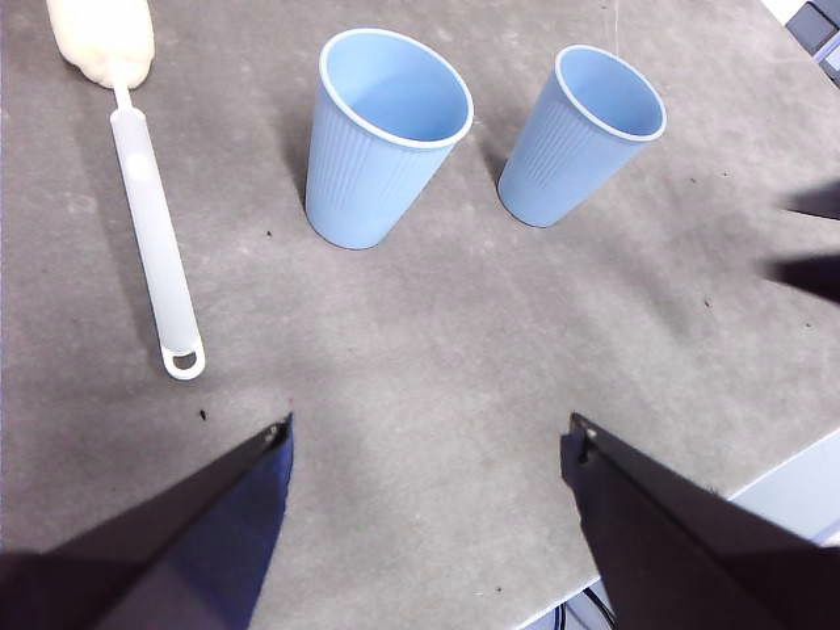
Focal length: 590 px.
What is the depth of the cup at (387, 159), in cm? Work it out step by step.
Real span ~ 11.7 cm
Edges: (379, 241), (401, 36)
Apparent span = sqrt((401 - 379)**2 + (241 - 36)**2) = 206 px
Depth = focal length * real span / apparent span = 590 * 11.7 / 206 = 33.5 cm
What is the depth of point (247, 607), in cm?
10.7
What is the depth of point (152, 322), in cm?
30.8
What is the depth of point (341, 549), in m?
0.288
